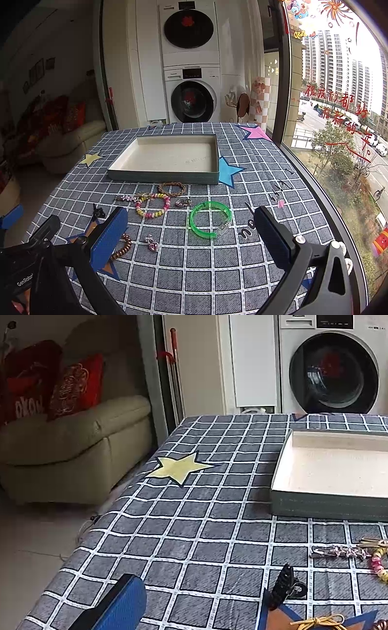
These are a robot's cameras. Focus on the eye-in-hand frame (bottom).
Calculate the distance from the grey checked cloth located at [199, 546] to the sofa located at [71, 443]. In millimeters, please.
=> Roughly 1069mm.
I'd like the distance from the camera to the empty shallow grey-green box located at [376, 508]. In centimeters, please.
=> Around 29.7cm.
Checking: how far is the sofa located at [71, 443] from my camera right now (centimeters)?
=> Estimated at 123.4cm.
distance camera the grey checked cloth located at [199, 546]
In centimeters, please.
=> I'd estimate 33.5cm.
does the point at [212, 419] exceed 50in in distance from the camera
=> no
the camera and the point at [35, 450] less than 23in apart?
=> no
